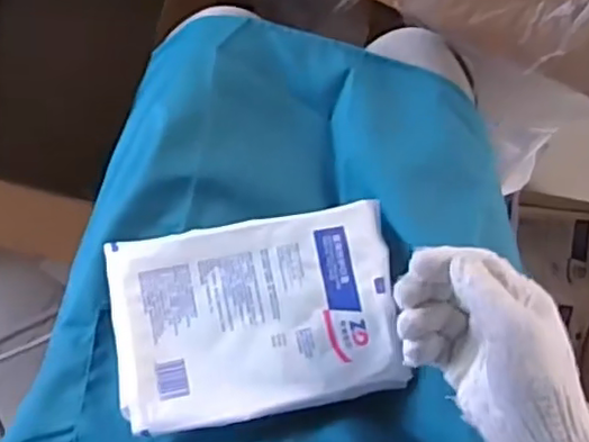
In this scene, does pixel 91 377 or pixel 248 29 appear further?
pixel 248 29

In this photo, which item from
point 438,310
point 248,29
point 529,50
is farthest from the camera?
point 529,50

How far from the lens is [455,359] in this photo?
1.515 ft

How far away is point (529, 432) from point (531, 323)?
2.47 inches

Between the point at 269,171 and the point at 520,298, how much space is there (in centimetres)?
20.8

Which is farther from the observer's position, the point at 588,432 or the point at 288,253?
the point at 288,253

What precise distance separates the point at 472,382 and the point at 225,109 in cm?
25.7

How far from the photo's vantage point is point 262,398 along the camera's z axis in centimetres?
46.2

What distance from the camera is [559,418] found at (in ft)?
1.265

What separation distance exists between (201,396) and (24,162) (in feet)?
2.149

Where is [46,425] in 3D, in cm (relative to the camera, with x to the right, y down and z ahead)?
(-16.0, 13.3, 47.2)

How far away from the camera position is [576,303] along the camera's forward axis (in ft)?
3.387

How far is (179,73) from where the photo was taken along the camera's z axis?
20.37 inches

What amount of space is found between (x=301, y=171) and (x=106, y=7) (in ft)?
2.018

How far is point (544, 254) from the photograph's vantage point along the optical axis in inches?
40.24

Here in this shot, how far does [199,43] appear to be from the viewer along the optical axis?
1.732ft

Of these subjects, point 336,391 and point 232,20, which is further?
point 232,20

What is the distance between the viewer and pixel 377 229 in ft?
1.670

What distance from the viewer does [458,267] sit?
0.427 metres

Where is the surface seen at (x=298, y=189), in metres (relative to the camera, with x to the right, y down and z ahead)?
(0.004, -0.024, 0.534)

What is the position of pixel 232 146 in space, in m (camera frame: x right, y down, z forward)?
(-0.044, -0.054, 0.511)

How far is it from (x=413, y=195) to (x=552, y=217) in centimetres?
56.7

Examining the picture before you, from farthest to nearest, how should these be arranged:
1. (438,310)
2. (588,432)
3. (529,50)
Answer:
(529,50) > (438,310) > (588,432)
